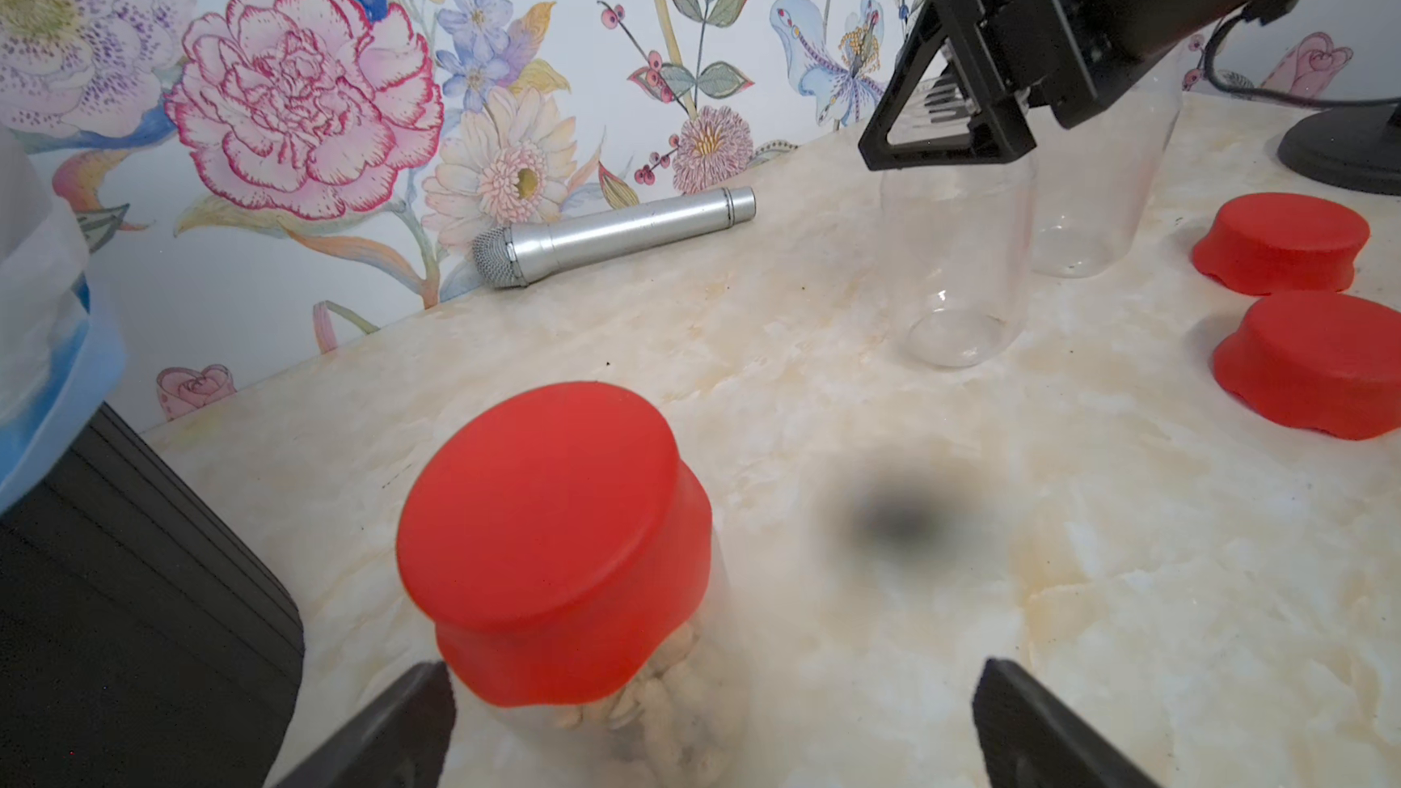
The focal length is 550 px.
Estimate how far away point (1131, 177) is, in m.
0.306
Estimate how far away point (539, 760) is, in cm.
20.3
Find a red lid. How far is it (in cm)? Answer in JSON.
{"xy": [553, 548], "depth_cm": 11.2}
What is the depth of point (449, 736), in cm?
9.7
